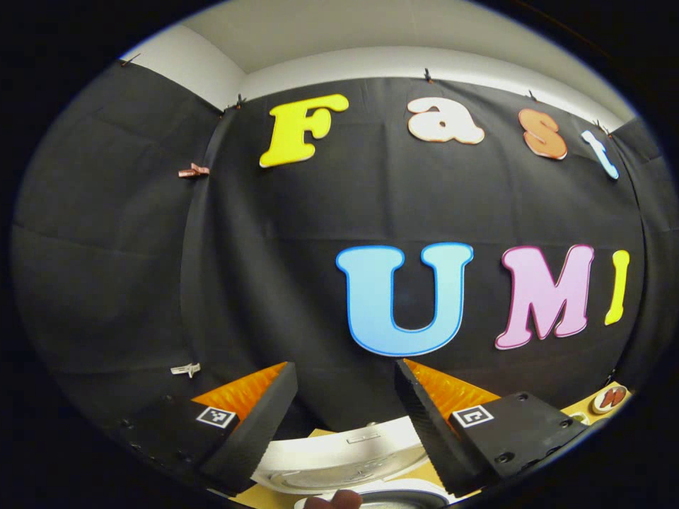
Is the camera more than 100 centimeters away from point [302, 369]? (Y/N)
Answer:
N
How far is point [414, 399] from where the picture was taken?
Answer:
9.3 centimeters
what's the real distance point [432, 193] to point [357, 184]
Answer:
19.5 centimeters
Give the depth of point [291, 109] relative to the camera.
Answer:
66.1 centimeters
